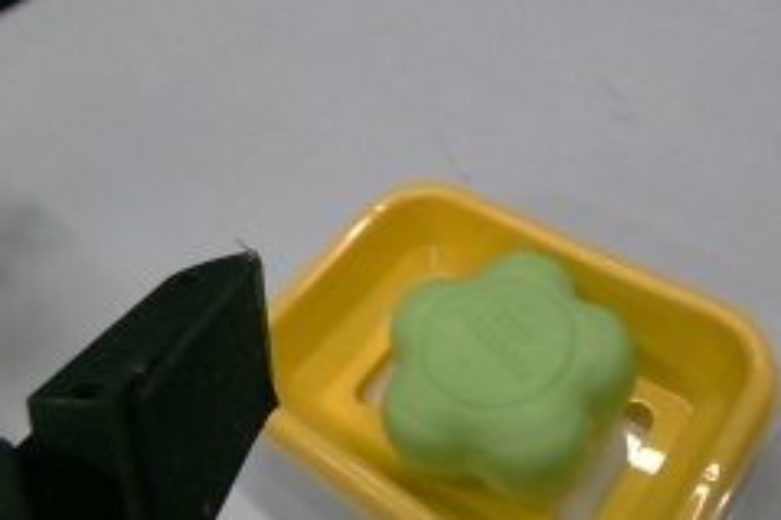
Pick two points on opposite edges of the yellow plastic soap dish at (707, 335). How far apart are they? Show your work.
True size ≈ 13.1 cm
Edge pixels: (278, 294), (719, 515)
Apparent size = √((719 − 278)² + (515 − 294)²) = 493 px
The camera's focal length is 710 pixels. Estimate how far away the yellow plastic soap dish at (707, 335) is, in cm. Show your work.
Distance = focal length × true size / apparent size = 710 × 13.1 / 493 = 18.9 cm
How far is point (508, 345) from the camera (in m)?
0.174
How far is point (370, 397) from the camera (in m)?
0.214
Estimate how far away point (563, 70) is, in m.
0.314
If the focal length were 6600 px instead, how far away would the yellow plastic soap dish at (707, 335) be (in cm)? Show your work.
Distance = focal length × true size / apparent size = 6600 × 13.1 / 493 = 175.4 cm
